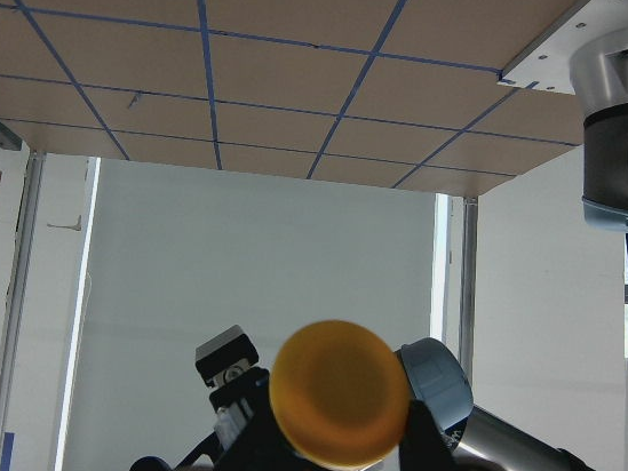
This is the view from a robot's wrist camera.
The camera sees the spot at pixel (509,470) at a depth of 556 millimetres.
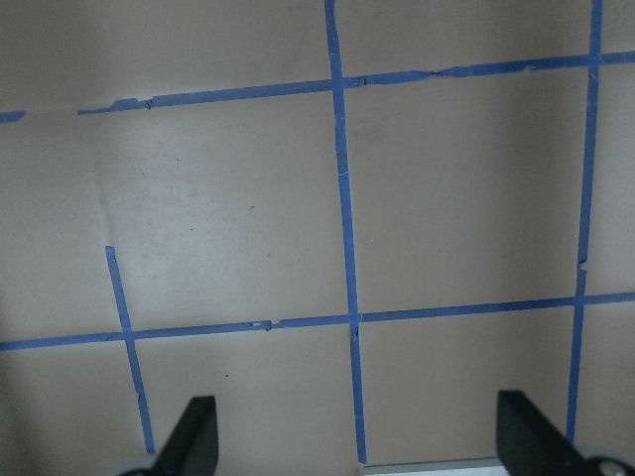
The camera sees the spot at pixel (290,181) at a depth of 457 millimetres.
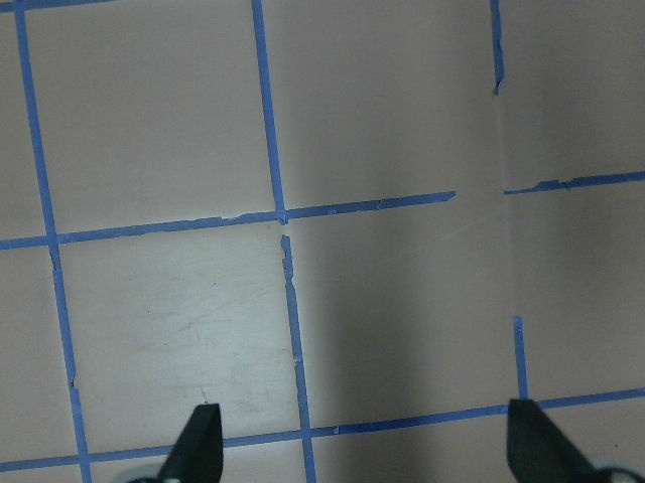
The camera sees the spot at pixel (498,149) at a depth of 492 millimetres.
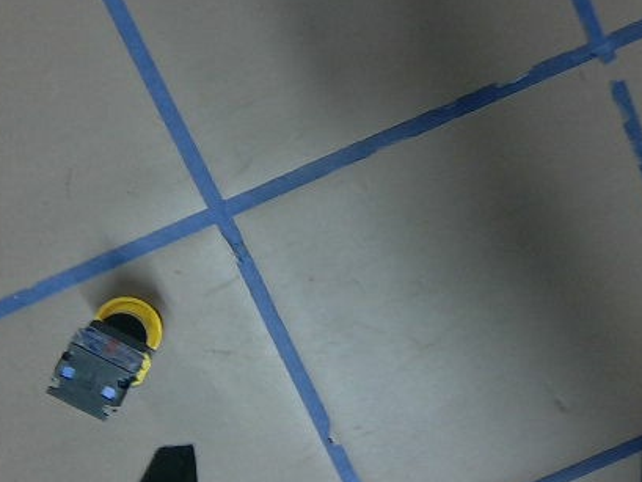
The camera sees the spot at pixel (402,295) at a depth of 435 millimetres.
